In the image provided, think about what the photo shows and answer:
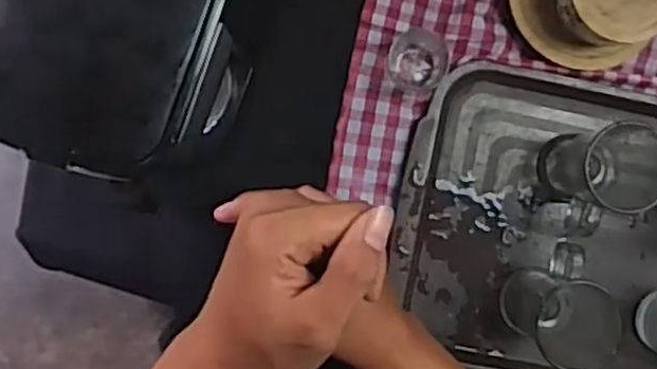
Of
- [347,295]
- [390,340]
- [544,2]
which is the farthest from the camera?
[544,2]

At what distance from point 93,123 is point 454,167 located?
0.38 m

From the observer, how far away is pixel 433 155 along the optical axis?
0.71 meters

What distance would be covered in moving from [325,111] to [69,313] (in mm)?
925

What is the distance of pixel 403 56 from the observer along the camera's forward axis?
0.71 meters

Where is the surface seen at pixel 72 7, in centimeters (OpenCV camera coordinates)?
(-15.2, -10.6, 45.4)

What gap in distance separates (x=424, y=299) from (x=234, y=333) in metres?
0.42

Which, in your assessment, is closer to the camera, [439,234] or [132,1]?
[132,1]

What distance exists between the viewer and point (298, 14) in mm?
702

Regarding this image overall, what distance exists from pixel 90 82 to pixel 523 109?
1.398ft

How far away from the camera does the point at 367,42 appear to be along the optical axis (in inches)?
28.16

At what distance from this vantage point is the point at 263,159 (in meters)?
0.71

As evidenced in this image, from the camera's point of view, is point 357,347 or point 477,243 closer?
point 357,347

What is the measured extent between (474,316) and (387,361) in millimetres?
304

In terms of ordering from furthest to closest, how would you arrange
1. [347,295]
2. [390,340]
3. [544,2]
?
[544,2]
[390,340]
[347,295]

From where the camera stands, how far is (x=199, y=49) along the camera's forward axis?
1.530 feet

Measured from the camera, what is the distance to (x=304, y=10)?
2.304ft

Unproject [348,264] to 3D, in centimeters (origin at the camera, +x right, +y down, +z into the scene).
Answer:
(0.9, 3.4, 30.7)

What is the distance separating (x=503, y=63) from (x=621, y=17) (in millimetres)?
129

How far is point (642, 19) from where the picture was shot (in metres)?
0.61

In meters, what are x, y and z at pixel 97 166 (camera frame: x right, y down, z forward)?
(-0.139, -0.011, 0.462)

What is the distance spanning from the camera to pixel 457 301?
0.72 metres

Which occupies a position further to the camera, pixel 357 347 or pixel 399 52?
pixel 399 52
